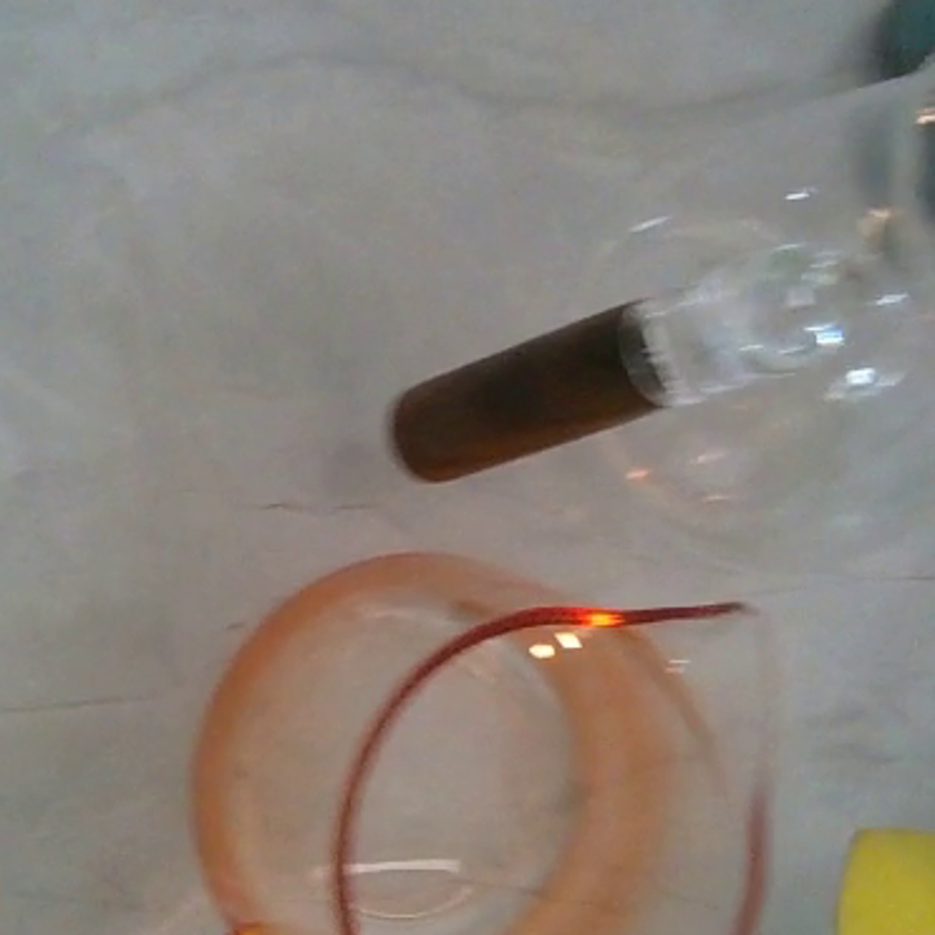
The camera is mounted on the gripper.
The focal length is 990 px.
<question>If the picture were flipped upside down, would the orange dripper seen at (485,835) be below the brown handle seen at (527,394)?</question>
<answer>No.</answer>
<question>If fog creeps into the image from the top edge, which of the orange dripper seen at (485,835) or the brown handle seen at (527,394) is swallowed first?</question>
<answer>The brown handle.</answer>
